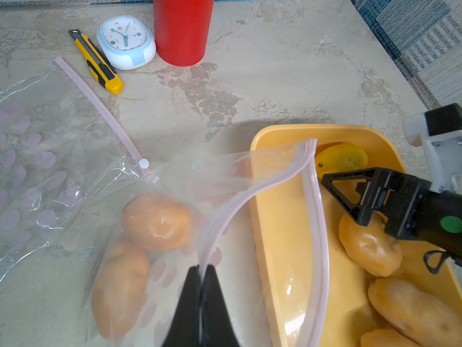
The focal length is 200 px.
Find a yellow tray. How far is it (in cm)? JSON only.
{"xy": [345, 317], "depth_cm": 28.7}
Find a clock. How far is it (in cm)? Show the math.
Position in the image: (125, 37)
Opposite edges: (114, 17), (140, 66)
Size in the image = sqrt((140 - 114)^2 + (66 - 17)^2) = 55 px
True size ≈ 10.5 cm
Depth = focal length * true size / size in the image = 200 * 10.5 / 55 = 38.2 cm
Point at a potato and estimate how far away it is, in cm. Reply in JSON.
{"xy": [422, 317], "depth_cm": 23.8}
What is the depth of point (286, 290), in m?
0.280
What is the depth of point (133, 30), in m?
0.387
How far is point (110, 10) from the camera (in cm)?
44.9
